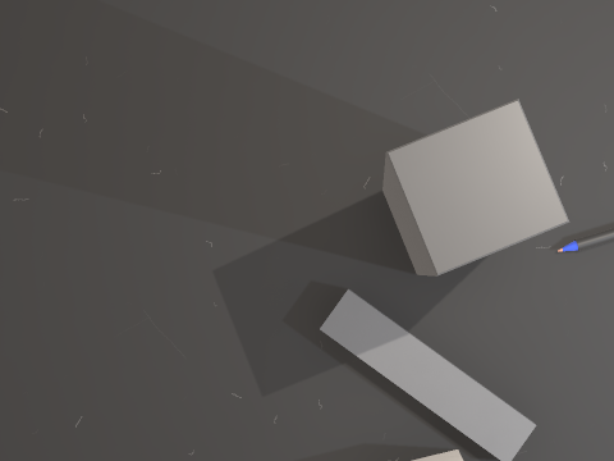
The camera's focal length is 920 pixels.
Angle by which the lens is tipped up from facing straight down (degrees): 5
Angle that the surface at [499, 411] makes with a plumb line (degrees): 89
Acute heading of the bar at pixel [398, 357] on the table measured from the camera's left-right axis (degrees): 36
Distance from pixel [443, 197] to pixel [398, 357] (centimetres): 19.1
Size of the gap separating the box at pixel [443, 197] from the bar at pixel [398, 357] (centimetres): 3.2
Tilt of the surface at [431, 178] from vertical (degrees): 90
